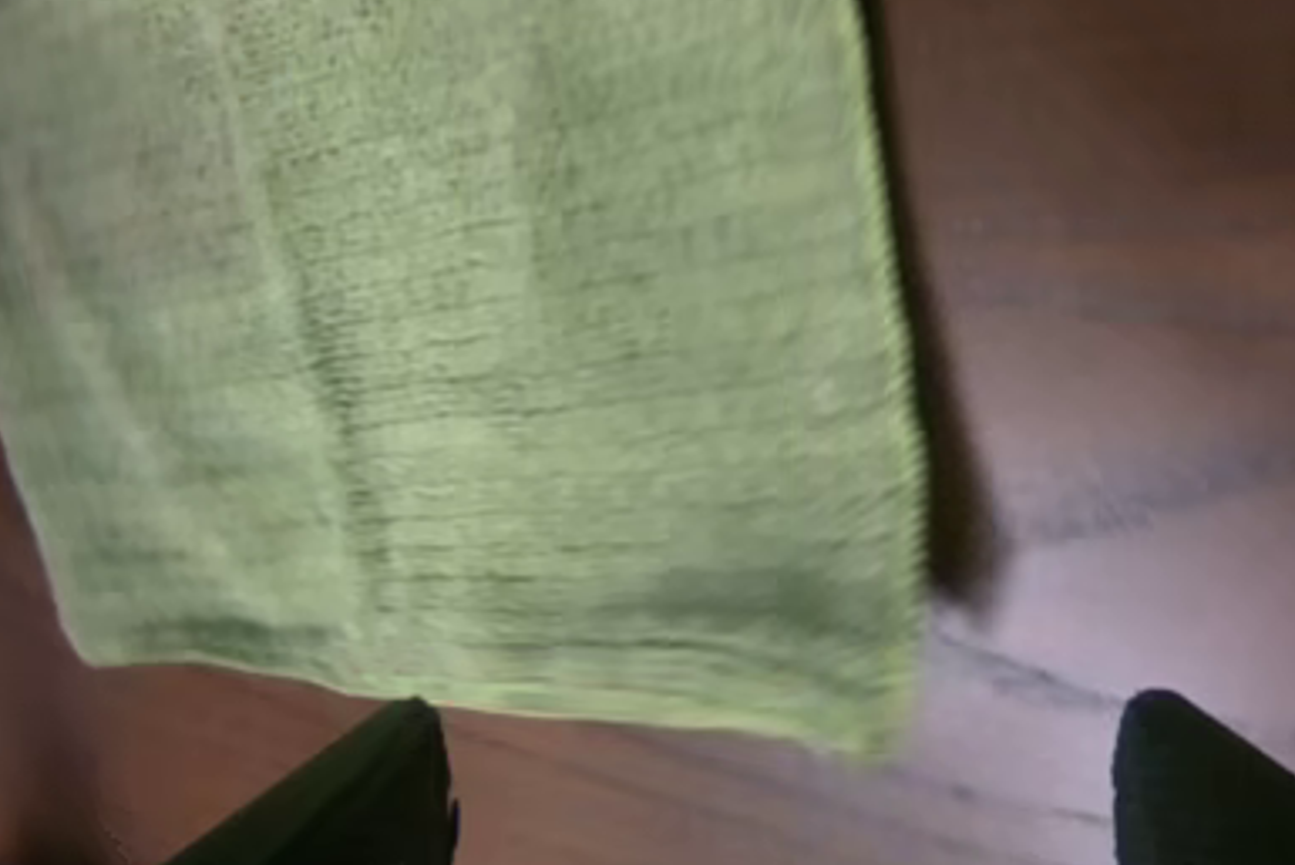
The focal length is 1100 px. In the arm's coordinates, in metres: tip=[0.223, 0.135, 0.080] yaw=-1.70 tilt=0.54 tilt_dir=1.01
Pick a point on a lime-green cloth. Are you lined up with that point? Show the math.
Lime-green cloth: at (385, 68)
Where the gripper would land: (1050, 493)
Error right in the image ≈ -0.141 m
Error up in the image ≈ 0.071 m
Image right, in the arm's axes = (cos(yaw), sin(yaw)) = (cos(-1.70), sin(-1.70)) = (-0.129, -0.992)
Image up, in the arm's axes = (-sin(yaw), cos(yaw)) = (0.992, -0.129)
Move = error right · image right + error up · image up = -0.141 · (-0.129, -0.992) + 0.071 · (0.992, -0.129) = (0.089, 0.131) m
Goal = tip + move = (0.223, 0.135) + (0.089, 0.131) = (0.312, 0.266) m
Length of the move = √(0.089² + 0.131²) = 0.158 m
Lined up (within 0.02 m)? 0.158 ≥ 0.02, so no
